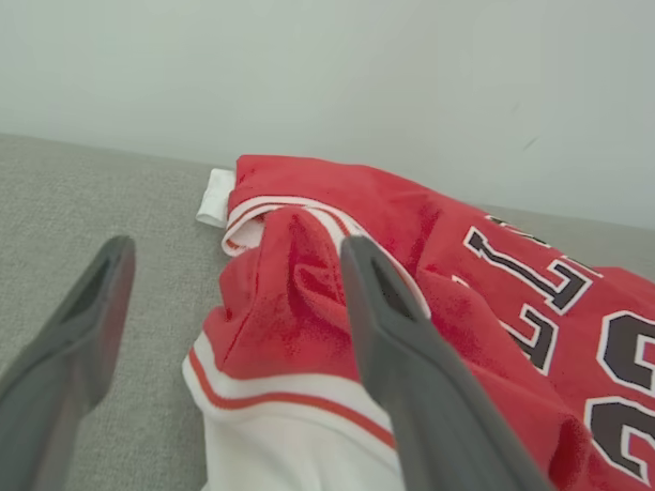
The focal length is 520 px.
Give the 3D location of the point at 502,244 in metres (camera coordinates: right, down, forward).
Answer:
(0.079, -0.001, 0.257)

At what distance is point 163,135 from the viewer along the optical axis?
491 mm

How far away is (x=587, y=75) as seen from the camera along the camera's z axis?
1.708 ft

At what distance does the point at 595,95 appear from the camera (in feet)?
1.748

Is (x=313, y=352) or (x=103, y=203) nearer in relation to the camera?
(x=313, y=352)

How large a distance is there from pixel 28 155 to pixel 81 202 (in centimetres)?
7.7

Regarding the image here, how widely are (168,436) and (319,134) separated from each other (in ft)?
1.255

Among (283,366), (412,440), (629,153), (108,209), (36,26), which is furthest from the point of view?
(629,153)

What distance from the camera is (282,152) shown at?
20.48 inches

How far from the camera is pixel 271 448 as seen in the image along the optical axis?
0.159 metres

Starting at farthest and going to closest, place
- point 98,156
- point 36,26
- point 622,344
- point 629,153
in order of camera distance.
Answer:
point 629,153, point 36,26, point 98,156, point 622,344

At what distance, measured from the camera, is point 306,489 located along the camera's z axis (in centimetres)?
15.8

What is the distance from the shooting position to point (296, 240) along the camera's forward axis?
0.510ft

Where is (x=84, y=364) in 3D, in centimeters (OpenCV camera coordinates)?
(-3.7, 1.8, 7.4)

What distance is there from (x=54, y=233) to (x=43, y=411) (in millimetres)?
216

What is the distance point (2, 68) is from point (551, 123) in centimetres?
52.5

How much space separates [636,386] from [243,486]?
17.2 cm

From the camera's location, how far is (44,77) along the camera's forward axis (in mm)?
443

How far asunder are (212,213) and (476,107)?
1.085 ft

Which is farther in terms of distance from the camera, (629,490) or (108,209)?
(108,209)

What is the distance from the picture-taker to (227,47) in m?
0.455

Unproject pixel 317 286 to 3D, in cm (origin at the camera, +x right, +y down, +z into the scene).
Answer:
(-0.3, 1.2, 15.5)

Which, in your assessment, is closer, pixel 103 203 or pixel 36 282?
pixel 36 282
